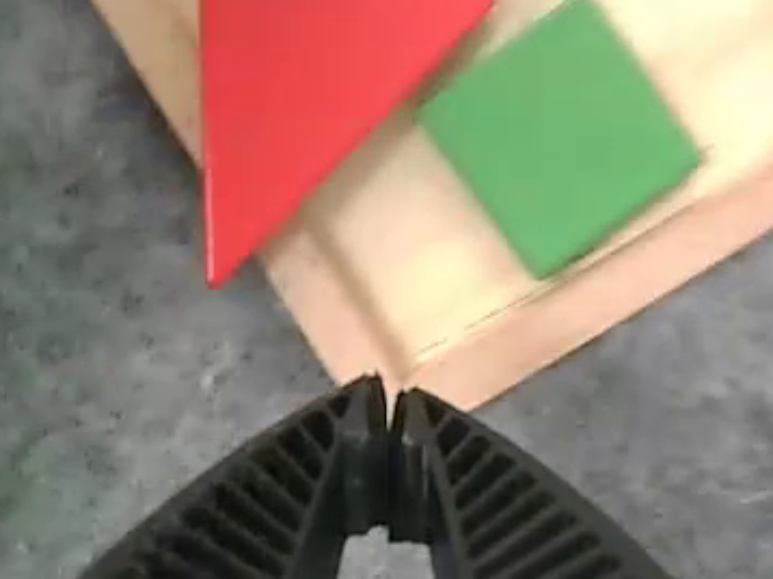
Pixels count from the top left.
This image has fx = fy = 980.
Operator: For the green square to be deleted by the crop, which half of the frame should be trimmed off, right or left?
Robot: right
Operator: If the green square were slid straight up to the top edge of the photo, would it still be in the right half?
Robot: yes
